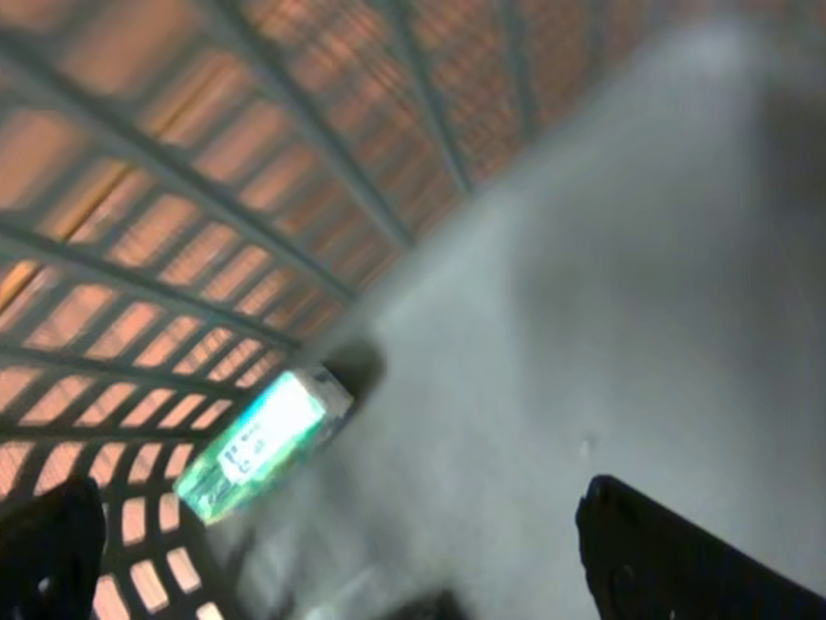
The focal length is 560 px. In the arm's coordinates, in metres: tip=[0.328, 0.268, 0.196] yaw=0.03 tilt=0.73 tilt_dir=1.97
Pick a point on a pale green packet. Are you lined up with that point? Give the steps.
Pale green packet: pixel (291, 419)
Where the gripper would land if lowered straight down: (446, 463)
Offset right in the image ≈ -0.054 m
Offset up in the image ≈ 0.019 m
Image right, in the arm's axes = (cos(yaw), sin(yaw)) = (cos(0.03), sin(0.03)) = (1.000, 0.030)
Image up, in the arm's axes = (-sin(yaw), cos(yaw)) = (-0.030, 1.000)
Move = offset right * image right + offset up * image up = -0.054 * (1.000, 0.030) + 0.019 * (-0.030, 1.000) = (-0.055, 0.017) m
Goal = tip + move = (0.328, 0.268) + (-0.055, 0.017) = (0.273, 0.285) m
Distance to move = sqrt((-0.055)^2 + 0.017^2) = 0.058 m
Lined up (within 0.02 m)? 0.058 >= 0.02, so no
